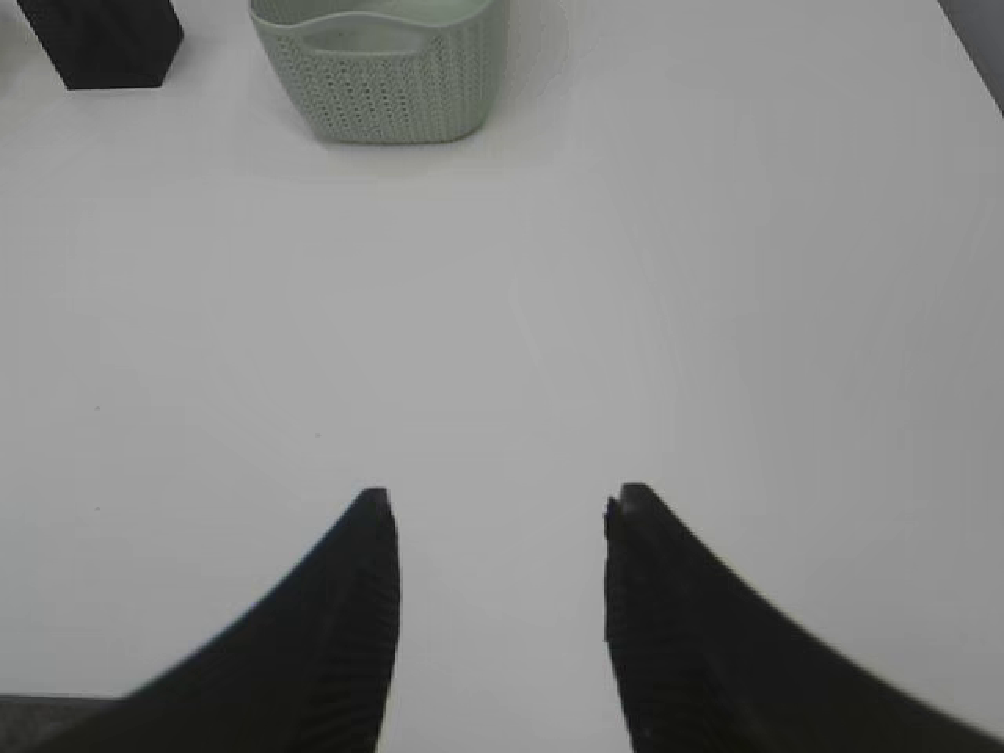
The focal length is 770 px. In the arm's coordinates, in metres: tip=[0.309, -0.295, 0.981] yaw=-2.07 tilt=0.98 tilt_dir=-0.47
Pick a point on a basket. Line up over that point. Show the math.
Basket: pixel (380, 66)
Spot straight below the gripper: (510, 698)
Offset right in the picture ≈ -0.067 m
Offset up in the picture ≈ 0.335 m
Picture right, in the arm's axes = (cos(yaw), sin(yaw)) = (cos(-2.07), sin(-2.07)) = (-0.479, -0.878)
Picture up, in the arm's axes = (-sin(yaw), cos(yaw)) = (0.878, -0.479)
Move = offset right × picture right + offset up × picture up = -0.067 × (-0.479, -0.878) + 0.335 × (0.878, -0.479) = (0.326, -0.102) m
Goal = tip + move = (0.309, -0.295) + (0.326, -0.102) = (0.635, -0.397) m
Length of the move = √(0.326² + (-0.102)²) = 0.342 m
Lined up before the move (within 0.02 m)? 0.342 ≥ 0.02, so no
